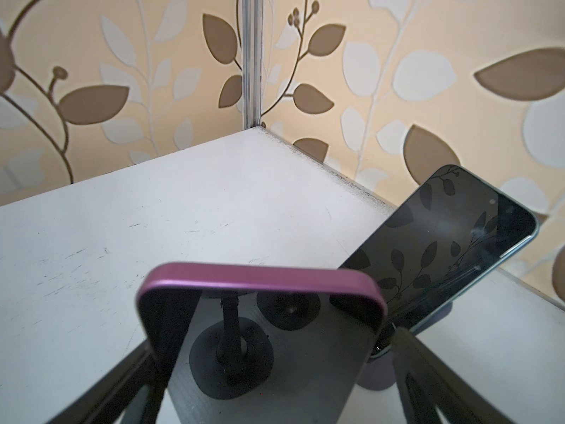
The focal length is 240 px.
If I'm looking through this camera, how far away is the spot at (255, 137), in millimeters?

It's about 555 millimetres away.

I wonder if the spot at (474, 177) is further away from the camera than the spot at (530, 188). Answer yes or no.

No

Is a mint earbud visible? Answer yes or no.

No

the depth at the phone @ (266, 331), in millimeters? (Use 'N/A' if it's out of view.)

73 millimetres, roughly.

